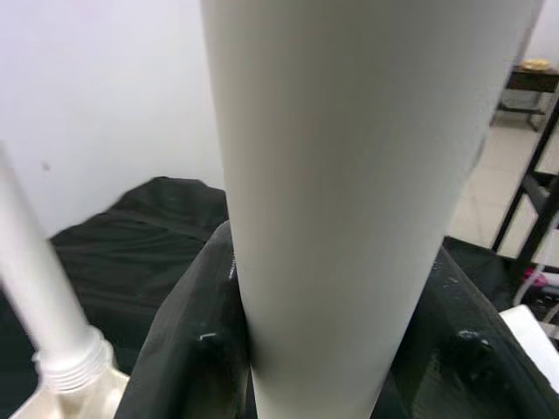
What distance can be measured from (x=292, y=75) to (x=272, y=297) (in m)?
0.034

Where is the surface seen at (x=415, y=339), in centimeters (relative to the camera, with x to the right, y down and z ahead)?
(2.4, 2.3, 6.2)

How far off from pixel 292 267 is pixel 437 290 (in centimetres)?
2.7

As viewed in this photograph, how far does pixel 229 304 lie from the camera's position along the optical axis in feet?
0.195

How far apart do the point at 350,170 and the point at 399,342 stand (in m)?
0.035

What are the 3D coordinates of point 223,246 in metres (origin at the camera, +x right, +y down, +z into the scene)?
(-0.011, 0.008, 0.070)

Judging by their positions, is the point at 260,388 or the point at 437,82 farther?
the point at 260,388

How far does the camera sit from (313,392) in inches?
2.64

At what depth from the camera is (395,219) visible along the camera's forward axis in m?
0.057

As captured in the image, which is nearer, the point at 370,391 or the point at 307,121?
the point at 307,121

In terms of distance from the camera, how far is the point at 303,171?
5.4 cm

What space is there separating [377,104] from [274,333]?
40 mm

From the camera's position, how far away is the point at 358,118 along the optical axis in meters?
0.048

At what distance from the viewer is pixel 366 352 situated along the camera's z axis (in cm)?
6.1

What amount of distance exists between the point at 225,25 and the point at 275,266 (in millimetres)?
35

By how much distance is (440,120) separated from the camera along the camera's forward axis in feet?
0.163

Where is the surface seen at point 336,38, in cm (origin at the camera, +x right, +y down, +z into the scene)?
(0.7, -2.1, 4.3)

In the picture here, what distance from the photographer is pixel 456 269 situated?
67 mm

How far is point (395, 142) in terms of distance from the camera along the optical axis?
5.0 cm
